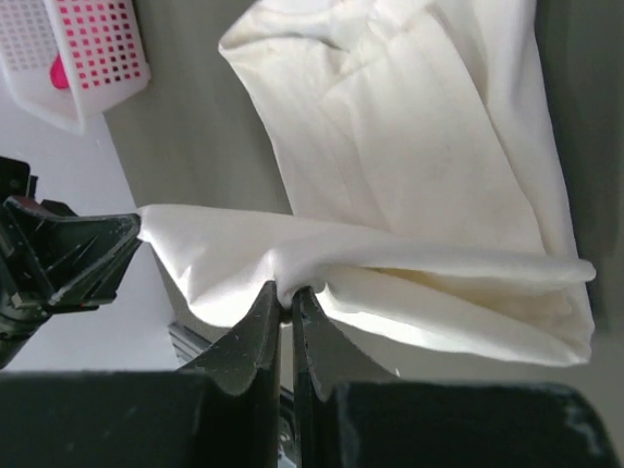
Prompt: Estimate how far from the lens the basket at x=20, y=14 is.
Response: 626 mm

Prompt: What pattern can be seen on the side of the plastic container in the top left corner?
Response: It has rows of small holes.

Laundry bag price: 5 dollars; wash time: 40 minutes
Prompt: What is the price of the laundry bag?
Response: The laundry bag costs 5 dollars.

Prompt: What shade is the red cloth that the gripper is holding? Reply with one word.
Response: White

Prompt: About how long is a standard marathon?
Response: About 42 kilometres

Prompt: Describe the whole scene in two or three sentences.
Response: A dark gripper is pinching a piece of white fabric that lies loosely folded on a grey surface. Another black gripper on the left is holding a corner of the same fabric. Part of a plastic basket with holes in it shows in the top left corner.

